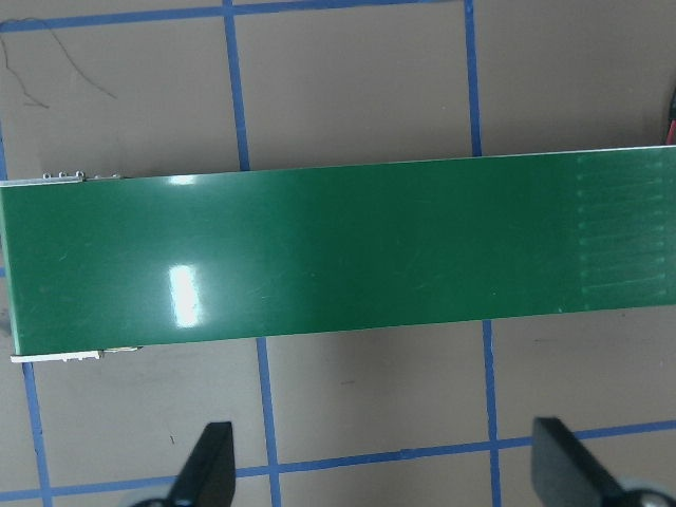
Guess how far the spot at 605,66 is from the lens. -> It's roughly 51.5 centimeters from the lens.
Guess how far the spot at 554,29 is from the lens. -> It's roughly 50.9 centimeters from the lens.
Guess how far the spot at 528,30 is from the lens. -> It's roughly 50.8 centimeters from the lens.
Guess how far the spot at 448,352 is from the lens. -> It's roughly 52.6 centimeters from the lens.
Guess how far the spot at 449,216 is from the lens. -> It's roughly 44.7 centimeters from the lens.
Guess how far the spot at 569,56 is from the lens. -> It's roughly 51.2 centimeters from the lens.
